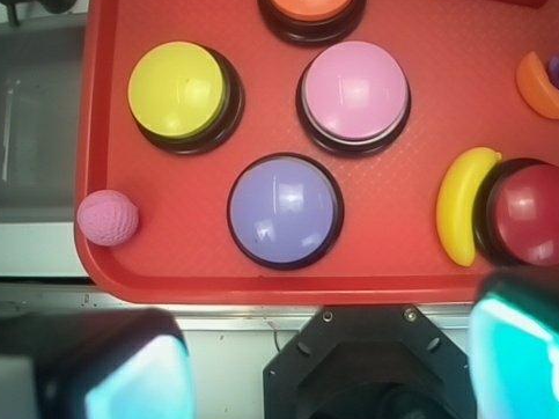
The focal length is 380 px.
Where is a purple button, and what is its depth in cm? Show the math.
Location: (285, 210)
Opposite edges: (228, 211), (340, 211)
Apparent span = 340 - 228 = 112 px
Actual span ≈ 7.6 cm
Distance = focal length · actual span / apparent span = 380 · 7.6 / 112 = 25.8 cm
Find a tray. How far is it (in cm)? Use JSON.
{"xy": [447, 38], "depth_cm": 30.4}
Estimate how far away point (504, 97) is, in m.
0.301
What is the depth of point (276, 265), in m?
0.273
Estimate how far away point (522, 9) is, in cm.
30.8
